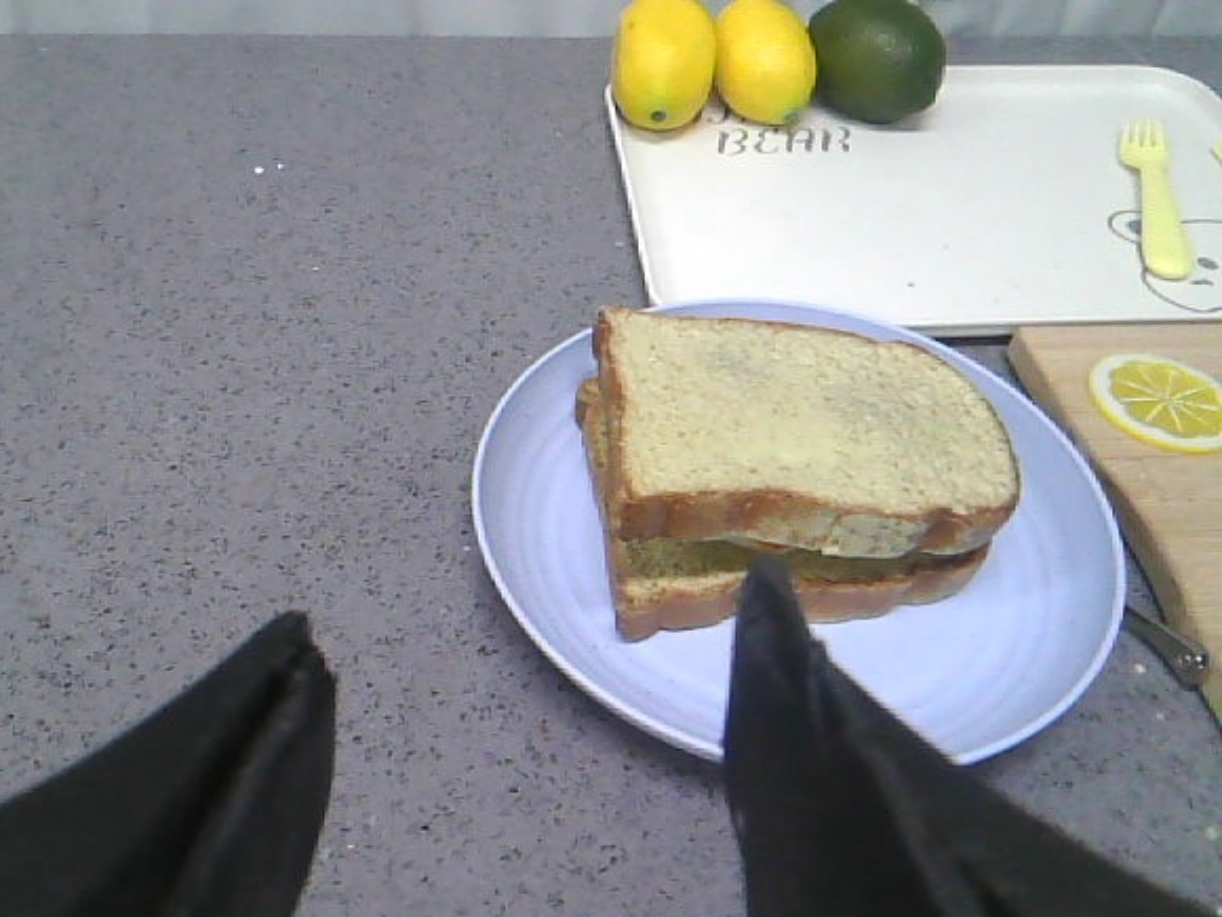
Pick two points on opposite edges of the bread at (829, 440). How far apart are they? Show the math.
True span ≈ 14.0 cm
Edges: (608, 422), (1013, 455)
Span in the image = √((1013 − 608)² + (455 − 422)²) = 406 px
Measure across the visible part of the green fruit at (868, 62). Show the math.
True span ≈ 7.0 cm
Edges: (818, 62), (944, 62)
Span in the image = 944 − 818 = 126 px
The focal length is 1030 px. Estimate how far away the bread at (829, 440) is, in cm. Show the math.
Distance from the camera = focal length × true span ÷ span in the image = 1030 × 14.0 ÷ 406 = 35.5 cm
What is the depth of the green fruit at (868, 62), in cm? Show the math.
Distance from the camera = focal length × true span ÷ span in the image = 1030 × 7.0 ÷ 126 = 57.2 cm
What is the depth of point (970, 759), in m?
0.298
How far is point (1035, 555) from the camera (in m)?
0.374
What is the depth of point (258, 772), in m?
0.091
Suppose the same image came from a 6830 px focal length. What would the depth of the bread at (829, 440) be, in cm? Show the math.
Distance from the camera = focal length × true span ÷ span in the image = 6830 × 14.0 ÷ 406 = 235.5 cm
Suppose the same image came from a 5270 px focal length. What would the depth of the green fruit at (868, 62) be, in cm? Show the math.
Distance from the camera = focal length × true span ÷ span in the image = 5270 × 7.0 ÷ 126 = 292.8 cm
